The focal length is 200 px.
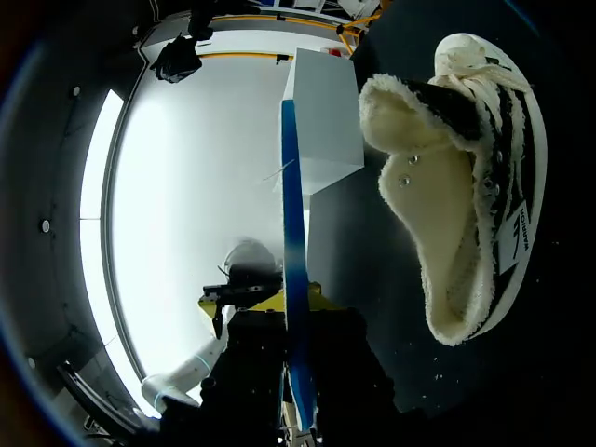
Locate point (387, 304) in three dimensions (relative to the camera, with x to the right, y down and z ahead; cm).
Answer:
(12.9, 12.2, 24.6)

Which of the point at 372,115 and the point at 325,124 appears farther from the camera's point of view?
the point at 325,124

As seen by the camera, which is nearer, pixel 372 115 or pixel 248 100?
pixel 372 115

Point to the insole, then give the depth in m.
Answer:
[297, 278], 0.081 m

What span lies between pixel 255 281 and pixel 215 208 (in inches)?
48.96

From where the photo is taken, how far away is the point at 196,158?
131.9 cm

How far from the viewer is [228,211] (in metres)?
1.372

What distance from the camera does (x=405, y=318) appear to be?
0.204 meters

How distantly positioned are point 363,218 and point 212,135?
56.79 inches

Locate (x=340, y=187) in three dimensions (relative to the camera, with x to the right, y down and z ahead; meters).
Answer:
(0.097, -0.078, 0.450)

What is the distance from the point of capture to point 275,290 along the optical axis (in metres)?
0.243

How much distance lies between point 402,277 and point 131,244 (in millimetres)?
1799

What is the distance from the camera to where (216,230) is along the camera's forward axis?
4.429 feet

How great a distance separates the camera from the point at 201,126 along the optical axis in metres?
1.324

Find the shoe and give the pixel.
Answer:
(466, 186)

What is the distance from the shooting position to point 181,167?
1294 millimetres

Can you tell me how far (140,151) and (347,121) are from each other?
1.749 m

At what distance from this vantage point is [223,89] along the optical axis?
4.444 feet
